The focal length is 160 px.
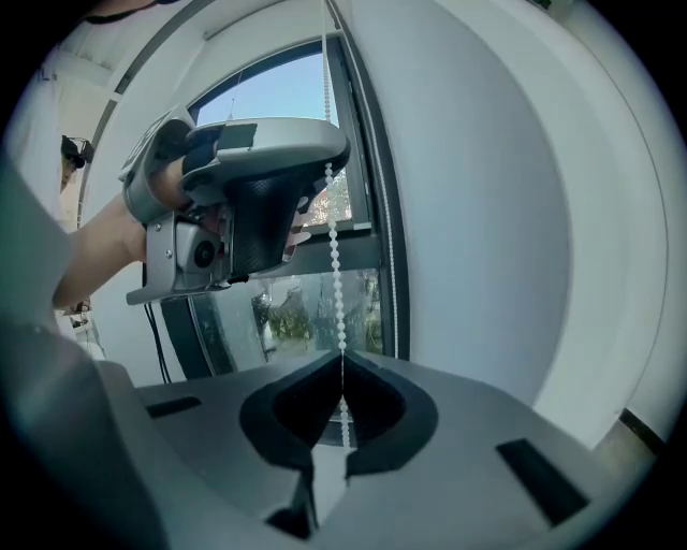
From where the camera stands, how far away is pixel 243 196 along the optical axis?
0.327ft

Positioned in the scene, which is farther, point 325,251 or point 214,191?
point 325,251

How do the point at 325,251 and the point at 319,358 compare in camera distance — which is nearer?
the point at 319,358

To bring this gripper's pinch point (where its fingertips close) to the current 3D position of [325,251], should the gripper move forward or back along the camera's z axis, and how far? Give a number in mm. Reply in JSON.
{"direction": "forward", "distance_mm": 206}

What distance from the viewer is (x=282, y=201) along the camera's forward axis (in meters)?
0.108

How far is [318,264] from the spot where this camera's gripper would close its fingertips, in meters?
0.228

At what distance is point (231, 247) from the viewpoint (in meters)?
0.111

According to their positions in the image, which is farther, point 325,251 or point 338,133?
point 325,251

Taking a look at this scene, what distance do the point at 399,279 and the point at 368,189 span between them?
0.172 metres

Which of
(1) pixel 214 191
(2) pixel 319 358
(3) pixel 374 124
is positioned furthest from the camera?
(3) pixel 374 124

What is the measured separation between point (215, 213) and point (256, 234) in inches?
1.66

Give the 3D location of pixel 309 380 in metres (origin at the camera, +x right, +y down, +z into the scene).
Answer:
(-0.014, 0.043, 0.057)

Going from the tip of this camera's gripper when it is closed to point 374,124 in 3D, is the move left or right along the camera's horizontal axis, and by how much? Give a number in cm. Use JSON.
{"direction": "right", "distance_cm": 5.8}

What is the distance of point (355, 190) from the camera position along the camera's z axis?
277 mm

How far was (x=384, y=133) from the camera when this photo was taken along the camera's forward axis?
223 mm

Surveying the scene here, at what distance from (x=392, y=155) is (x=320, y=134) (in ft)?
0.636

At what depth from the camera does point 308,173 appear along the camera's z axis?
0.336 feet

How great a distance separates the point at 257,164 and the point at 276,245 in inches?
2.35

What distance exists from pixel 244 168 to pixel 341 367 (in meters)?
0.137

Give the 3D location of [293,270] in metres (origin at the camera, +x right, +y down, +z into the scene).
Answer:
(-0.106, -0.006, 0.328)

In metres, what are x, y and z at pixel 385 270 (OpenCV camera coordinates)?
(0.075, -0.005, 0.291)

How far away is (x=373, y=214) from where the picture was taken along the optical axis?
280mm

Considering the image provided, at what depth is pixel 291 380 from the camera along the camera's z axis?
2.01 inches

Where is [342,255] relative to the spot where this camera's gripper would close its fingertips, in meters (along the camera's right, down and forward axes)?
(0.003, -0.088, 0.203)

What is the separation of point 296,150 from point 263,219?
0.054m

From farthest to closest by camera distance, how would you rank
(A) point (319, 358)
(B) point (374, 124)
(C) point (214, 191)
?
(B) point (374, 124) → (C) point (214, 191) → (A) point (319, 358)

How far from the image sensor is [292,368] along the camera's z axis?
0.060 meters
